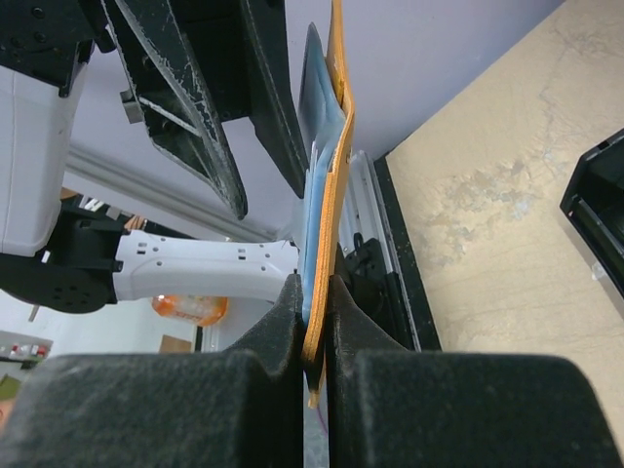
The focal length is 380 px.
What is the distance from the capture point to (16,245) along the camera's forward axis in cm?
33.5

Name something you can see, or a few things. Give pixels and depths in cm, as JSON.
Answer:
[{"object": "card holder", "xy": [340, 148], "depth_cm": 12.8}]

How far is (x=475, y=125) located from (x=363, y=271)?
0.260 m

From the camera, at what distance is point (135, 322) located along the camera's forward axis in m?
2.575

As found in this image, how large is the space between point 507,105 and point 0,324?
9.164 feet

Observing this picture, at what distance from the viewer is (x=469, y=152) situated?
0.517 meters

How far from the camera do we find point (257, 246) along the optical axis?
0.448m

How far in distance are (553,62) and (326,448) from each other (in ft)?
1.887

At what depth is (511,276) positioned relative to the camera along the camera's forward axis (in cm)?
40.9

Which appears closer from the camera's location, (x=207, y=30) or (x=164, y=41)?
(x=164, y=41)

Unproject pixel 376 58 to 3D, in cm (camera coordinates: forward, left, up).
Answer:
(56.5, -8.7, 26.8)

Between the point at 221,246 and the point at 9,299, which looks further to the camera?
the point at 9,299

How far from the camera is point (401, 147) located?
0.635 meters

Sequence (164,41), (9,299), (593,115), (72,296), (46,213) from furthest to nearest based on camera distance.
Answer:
1. (9,299)
2. (593,115)
3. (72,296)
4. (46,213)
5. (164,41)

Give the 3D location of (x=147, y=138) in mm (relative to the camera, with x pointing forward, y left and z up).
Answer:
(641, 288, 169)

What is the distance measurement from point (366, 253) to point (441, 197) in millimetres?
137

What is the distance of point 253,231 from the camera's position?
84.3cm

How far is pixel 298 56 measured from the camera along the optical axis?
0.556 metres
